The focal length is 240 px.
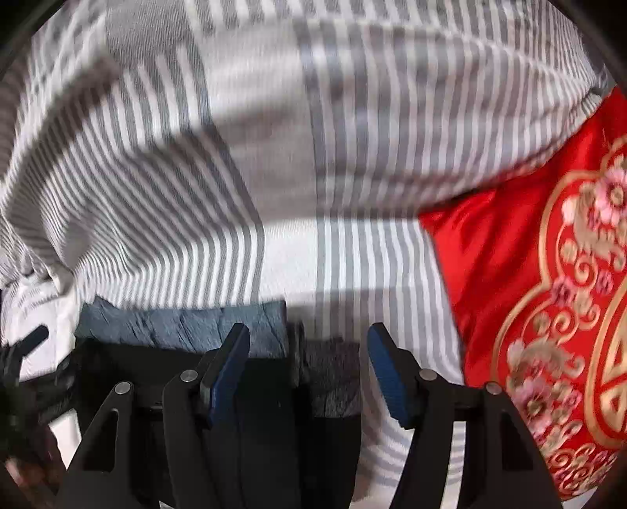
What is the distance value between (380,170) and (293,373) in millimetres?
146

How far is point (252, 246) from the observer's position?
0.234 metres

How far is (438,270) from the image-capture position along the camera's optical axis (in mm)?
210

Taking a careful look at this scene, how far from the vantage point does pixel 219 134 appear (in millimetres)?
120

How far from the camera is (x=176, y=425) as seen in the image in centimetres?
4.9

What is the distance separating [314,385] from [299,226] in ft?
0.483

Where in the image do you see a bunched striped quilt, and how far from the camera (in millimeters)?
(273, 117), 115 millimeters

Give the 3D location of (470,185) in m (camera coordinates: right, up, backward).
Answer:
(0.135, 0.068, -0.160)

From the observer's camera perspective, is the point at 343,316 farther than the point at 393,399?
Yes

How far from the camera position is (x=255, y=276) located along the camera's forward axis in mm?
224

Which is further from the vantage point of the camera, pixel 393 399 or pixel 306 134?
pixel 306 134

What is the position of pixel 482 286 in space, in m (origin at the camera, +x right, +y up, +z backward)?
(0.140, -0.016, -0.156)

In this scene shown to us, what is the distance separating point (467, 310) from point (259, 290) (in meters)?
0.187

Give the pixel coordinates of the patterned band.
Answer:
(176, 324)

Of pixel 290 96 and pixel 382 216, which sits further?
pixel 382 216

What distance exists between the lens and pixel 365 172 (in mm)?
156

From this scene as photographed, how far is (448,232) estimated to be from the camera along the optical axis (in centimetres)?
19.6

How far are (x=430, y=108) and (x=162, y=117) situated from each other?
0.162 m

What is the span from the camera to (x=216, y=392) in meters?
0.067
